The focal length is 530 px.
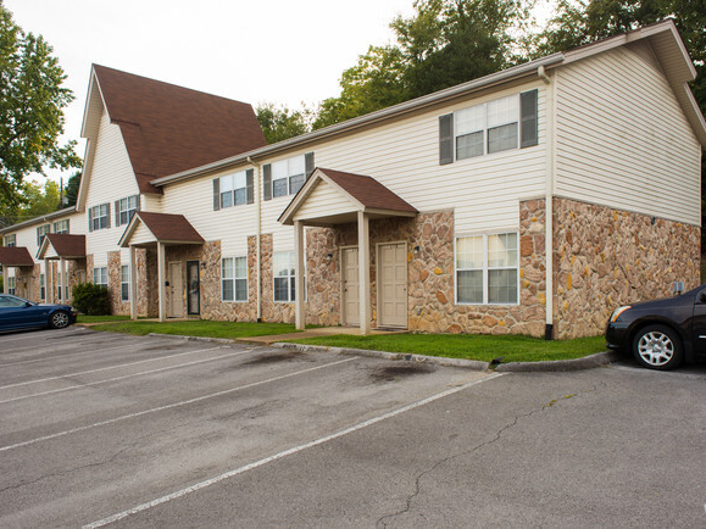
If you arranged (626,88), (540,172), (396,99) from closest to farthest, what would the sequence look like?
(540,172), (626,88), (396,99)

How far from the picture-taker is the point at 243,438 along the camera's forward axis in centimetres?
569

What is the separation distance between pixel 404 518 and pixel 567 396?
12.8 feet

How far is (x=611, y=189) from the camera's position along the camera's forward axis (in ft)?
42.7

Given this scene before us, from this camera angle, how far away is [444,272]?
12899 mm

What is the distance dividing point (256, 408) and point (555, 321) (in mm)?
6916

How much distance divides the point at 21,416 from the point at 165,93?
2366 centimetres

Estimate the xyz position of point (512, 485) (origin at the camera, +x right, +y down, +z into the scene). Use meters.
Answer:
(1.28, 1.77, 4.23)

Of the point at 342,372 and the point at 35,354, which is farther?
the point at 35,354

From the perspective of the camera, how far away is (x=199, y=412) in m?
6.83

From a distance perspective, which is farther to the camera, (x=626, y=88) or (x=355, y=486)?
(x=626, y=88)

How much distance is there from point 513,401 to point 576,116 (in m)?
7.78

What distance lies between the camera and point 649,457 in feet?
15.5

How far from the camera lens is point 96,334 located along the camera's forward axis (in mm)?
17395

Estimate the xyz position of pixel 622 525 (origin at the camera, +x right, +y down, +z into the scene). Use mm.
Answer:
(1797, 1745, 3547)

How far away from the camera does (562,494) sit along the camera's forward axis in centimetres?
406

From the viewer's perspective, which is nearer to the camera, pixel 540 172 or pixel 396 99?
pixel 540 172

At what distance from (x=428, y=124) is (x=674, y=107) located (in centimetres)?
890

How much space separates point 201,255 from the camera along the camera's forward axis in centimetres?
2099

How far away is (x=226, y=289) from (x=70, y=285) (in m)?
14.1

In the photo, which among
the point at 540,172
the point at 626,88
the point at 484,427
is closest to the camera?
the point at 484,427

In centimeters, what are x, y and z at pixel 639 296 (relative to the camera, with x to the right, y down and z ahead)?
(747, 84, 1387)

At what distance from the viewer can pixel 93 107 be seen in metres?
25.4
